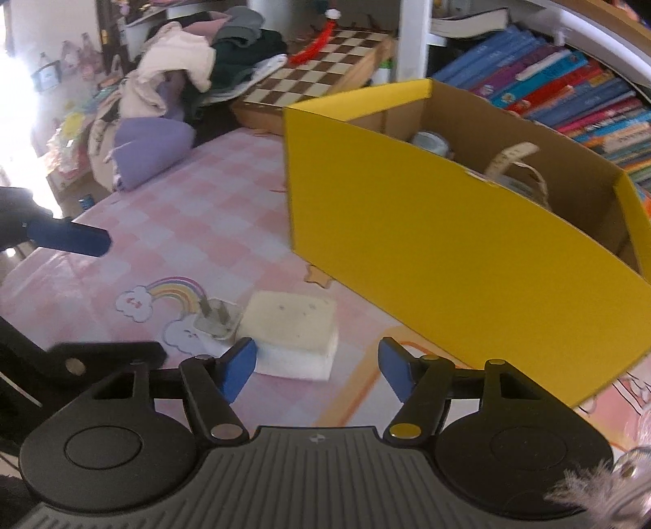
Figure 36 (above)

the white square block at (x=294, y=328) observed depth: 5.7 inches
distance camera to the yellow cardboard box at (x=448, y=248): 5.4 inches
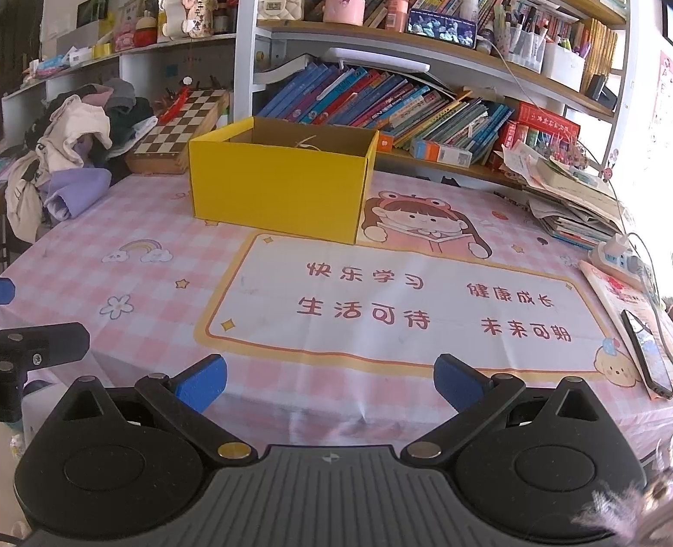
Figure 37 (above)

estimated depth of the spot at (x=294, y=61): 24.3 inches
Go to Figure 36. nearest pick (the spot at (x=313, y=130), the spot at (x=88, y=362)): the spot at (x=88, y=362)
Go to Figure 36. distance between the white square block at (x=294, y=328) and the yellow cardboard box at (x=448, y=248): 3.3 inches
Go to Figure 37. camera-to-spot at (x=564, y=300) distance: 15.0 inches
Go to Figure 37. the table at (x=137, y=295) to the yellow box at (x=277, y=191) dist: 8.3 inches
